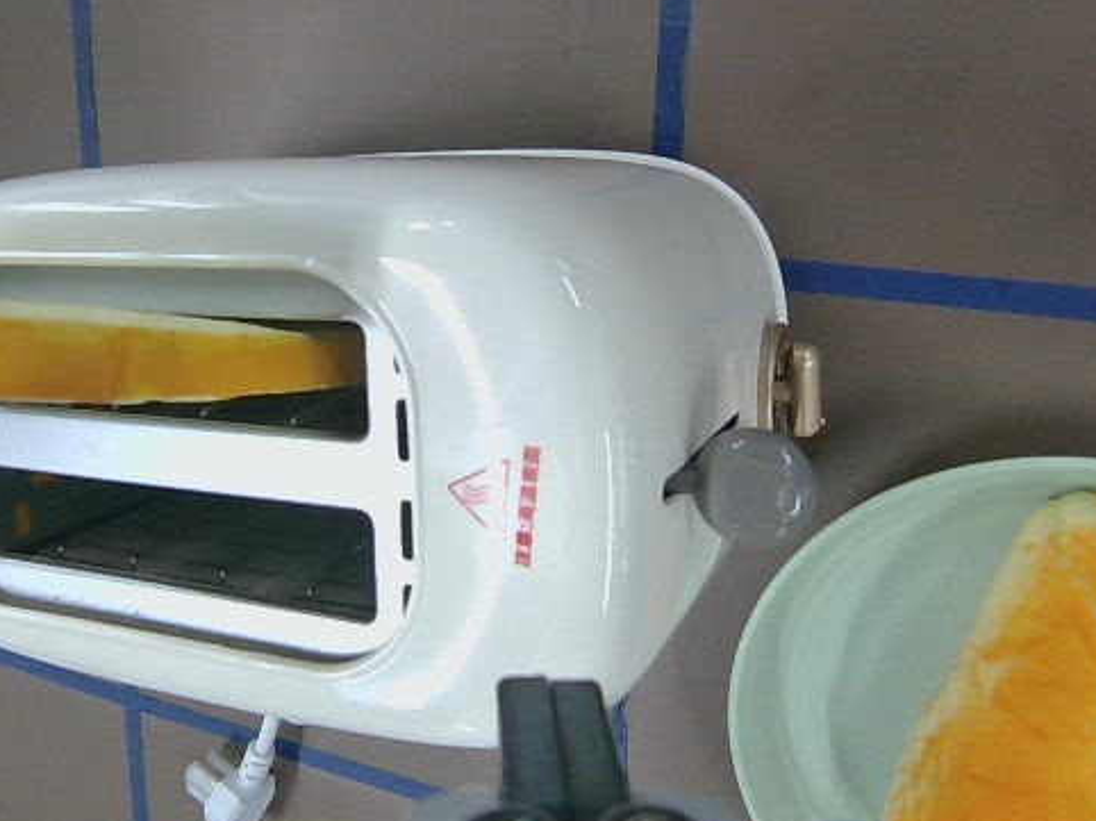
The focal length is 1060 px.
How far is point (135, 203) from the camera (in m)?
0.240
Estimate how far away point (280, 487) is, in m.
0.238
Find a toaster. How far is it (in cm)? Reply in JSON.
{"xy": [353, 556], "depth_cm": 27.2}
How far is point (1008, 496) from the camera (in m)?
0.318
